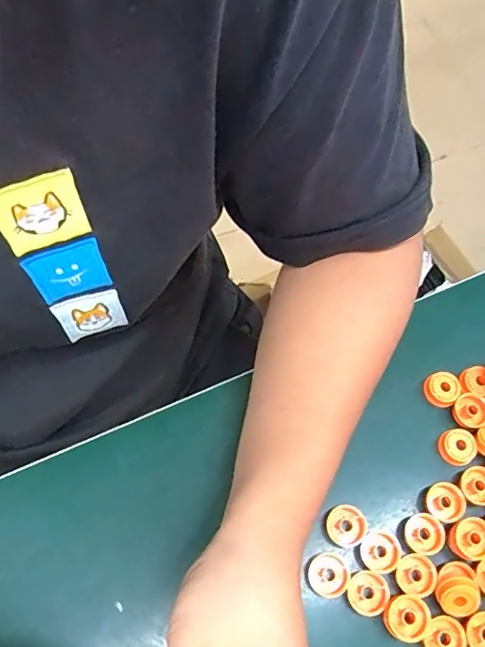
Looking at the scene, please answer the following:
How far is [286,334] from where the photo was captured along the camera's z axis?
30.6 cm

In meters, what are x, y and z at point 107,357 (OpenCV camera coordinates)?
(-0.096, 0.027, 0.359)

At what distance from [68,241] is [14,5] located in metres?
0.096

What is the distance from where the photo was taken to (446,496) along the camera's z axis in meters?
0.308

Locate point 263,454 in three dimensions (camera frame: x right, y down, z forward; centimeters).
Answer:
(1.2, 7.1, 25.7)

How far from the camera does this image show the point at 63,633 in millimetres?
272

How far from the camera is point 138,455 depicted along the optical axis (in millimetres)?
315

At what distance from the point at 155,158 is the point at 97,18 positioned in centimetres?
5.3

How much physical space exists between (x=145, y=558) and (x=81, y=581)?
4.1cm

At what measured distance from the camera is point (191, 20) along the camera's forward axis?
0.180 m

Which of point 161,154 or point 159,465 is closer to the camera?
point 161,154

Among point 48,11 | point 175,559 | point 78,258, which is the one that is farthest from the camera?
point 175,559

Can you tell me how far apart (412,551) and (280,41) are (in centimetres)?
27.8

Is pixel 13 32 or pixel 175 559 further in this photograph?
pixel 175 559

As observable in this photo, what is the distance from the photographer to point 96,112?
0.647 feet

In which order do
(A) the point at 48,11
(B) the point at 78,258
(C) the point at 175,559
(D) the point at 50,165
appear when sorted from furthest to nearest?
(C) the point at 175,559 > (B) the point at 78,258 > (D) the point at 50,165 > (A) the point at 48,11

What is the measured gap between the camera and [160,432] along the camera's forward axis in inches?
12.72

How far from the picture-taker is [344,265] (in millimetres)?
303

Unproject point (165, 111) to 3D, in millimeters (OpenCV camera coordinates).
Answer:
(-29, -77, 203)

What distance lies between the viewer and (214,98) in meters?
0.201

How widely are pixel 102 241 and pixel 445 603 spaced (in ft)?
0.931

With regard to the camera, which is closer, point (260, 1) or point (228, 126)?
point (260, 1)

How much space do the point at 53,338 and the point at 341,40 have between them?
0.212m
